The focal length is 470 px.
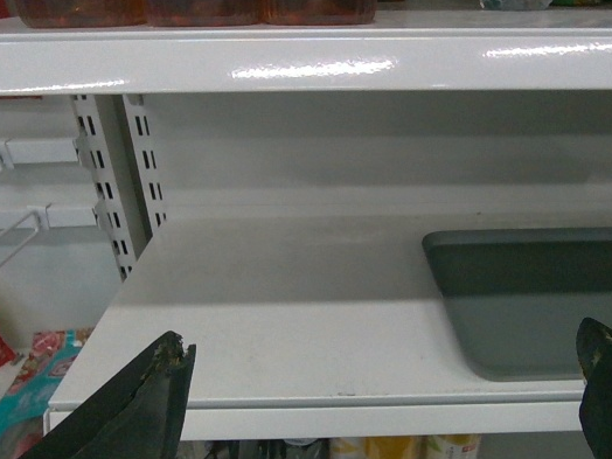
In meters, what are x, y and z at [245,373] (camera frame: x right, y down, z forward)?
(-0.054, 0.130, 0.427)

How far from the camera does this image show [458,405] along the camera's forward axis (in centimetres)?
38.6

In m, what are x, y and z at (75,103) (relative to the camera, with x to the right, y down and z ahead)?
(-0.293, -0.161, 0.620)

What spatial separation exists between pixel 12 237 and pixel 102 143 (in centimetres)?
20.8

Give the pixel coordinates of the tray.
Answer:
(572, 298)

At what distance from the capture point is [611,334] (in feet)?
0.279

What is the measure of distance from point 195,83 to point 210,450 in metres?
0.478

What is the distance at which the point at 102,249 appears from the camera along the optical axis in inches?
28.67

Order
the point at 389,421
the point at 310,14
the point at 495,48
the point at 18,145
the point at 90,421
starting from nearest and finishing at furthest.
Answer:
1. the point at 90,421
2. the point at 495,48
3. the point at 310,14
4. the point at 389,421
5. the point at 18,145

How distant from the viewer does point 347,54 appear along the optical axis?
0.798 ft

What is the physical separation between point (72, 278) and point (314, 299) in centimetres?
43.5

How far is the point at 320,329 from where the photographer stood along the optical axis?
47.4cm

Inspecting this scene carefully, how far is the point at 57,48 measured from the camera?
246mm

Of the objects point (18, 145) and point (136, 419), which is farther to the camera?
point (18, 145)

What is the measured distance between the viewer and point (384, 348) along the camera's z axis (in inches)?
17.47

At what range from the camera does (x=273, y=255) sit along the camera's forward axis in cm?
60.9

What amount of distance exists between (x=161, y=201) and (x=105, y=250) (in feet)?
0.413

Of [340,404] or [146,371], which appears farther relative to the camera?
[340,404]
